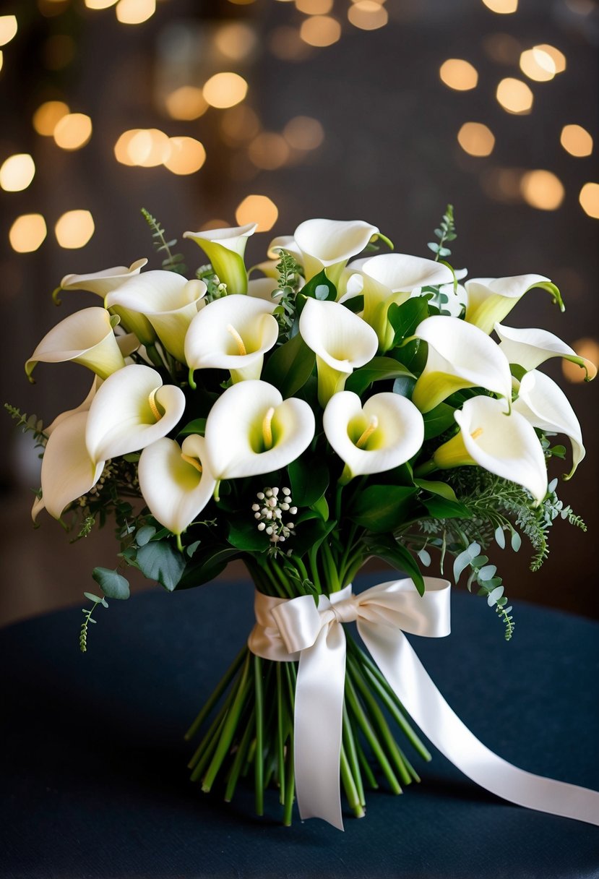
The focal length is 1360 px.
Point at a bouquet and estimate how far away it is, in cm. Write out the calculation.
Position in the image: (315, 483)
Endpoints: (249, 228), (394, 790)
Size in pixels = √((394 − 249)² + (790 − 228)²) = 580 px
Real size ≈ 41.3 cm
Depth = focal length × real size ÷ size in pixels = 1360 × 41.3 ÷ 580 = 96.8 cm
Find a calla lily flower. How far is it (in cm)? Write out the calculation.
Position in the image: (496, 444)
Endpoints: (455, 418), (546, 474)
Size in pixels = √((546 − 455)² + (474 − 418)²) = 107 px
Real size ≈ 7.2 cm
Depth = focal length × real size ÷ size in pixels = 1360 × 7.2 ÷ 107 = 91.5 cm
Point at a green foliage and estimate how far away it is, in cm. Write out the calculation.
Position in the image: (164, 246)
Endpoints: (142, 207), (181, 275)
Size in pixels = √((181 − 142)² + (275 − 207)²) = 78 px
Real size ≈ 6.1 cm
Depth = focal length × real size ÷ size in pixels = 1360 × 6.1 ÷ 78 = 106.4 cm
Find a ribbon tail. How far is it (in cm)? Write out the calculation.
Position in the image: (321, 725)
Endpoints: (317, 817), (324, 627)
Size in pixels = √((324 − 317)² + (817 − 627)²) = 190 px
Real size ≈ 13.8 cm
Depth = focal length × real size ÷ size in pixels = 1360 × 13.8 ÷ 190 = 98.8 cm
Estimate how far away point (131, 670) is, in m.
1.233
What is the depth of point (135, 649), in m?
1.271
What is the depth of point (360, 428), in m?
0.927
